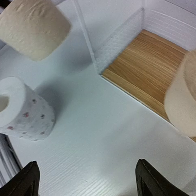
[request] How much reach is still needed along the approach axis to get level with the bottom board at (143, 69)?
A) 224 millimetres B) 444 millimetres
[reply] A
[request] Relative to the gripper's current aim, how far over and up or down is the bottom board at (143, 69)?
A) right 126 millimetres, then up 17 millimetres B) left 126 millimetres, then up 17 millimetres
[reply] A
